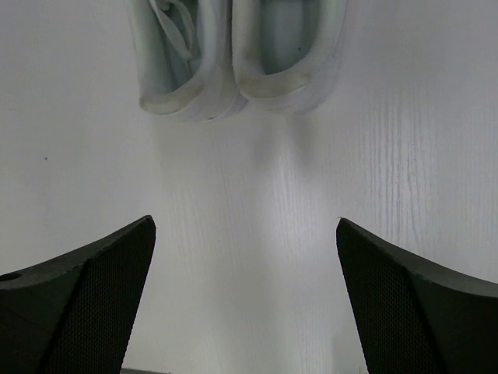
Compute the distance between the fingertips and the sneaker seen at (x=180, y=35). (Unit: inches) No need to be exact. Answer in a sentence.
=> Measured from the fingertips, the sneaker seen at (x=180, y=35) is 7 inches away.
